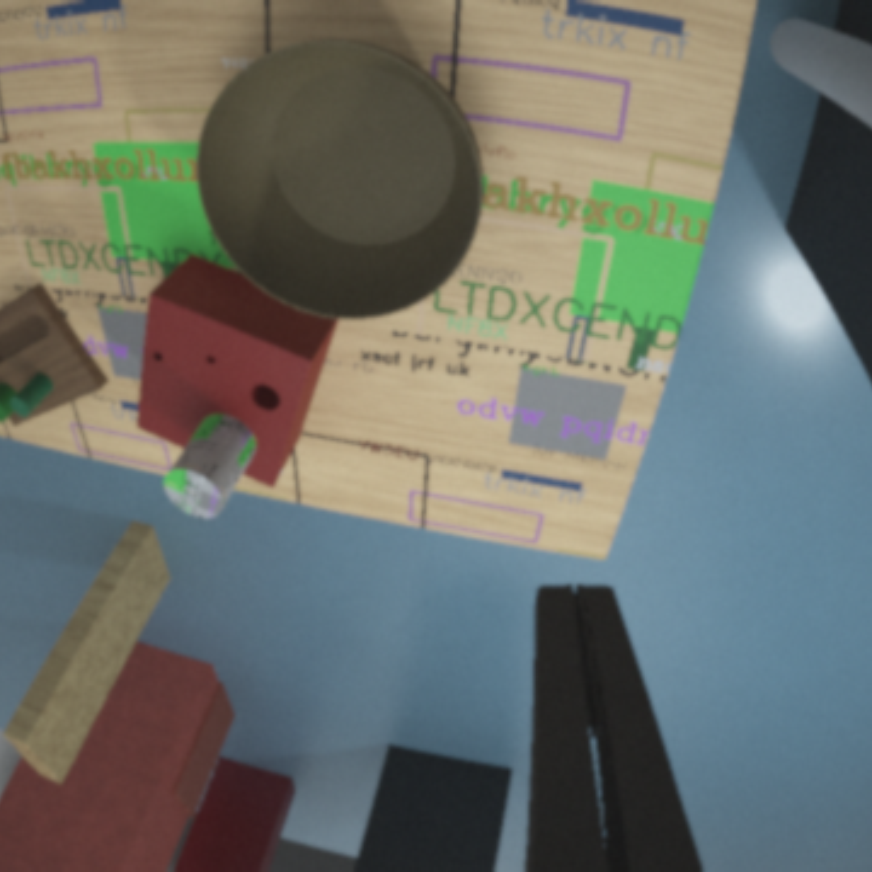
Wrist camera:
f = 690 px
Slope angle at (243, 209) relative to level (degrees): 68
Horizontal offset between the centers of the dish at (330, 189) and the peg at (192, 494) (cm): 17.3
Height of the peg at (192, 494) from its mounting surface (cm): 4.9
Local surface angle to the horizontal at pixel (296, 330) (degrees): 90
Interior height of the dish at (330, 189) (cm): 4.6
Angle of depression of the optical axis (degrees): 49
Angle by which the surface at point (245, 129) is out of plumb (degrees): 29
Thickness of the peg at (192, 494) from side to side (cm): 3.6
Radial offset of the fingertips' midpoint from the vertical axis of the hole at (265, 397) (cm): 20.7
